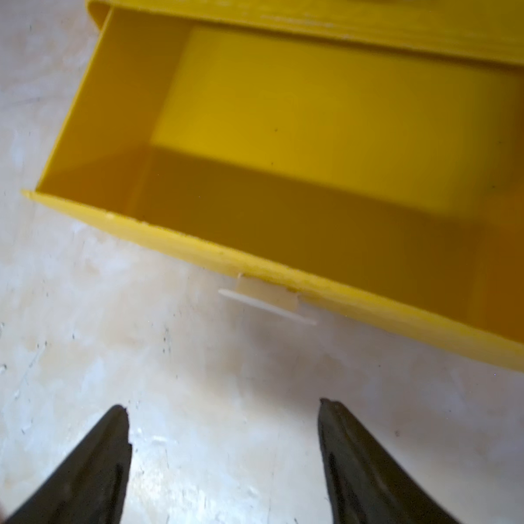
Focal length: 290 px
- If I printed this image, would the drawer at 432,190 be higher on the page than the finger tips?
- Yes.
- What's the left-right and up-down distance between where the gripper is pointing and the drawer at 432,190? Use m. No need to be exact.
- You'd go 0.10 m to the right and 0.05 m up.
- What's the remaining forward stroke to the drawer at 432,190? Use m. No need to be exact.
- 0.08 m ahead.
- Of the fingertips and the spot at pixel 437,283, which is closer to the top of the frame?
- The spot at pixel 437,283 is closer to the top edge than the fingertips.
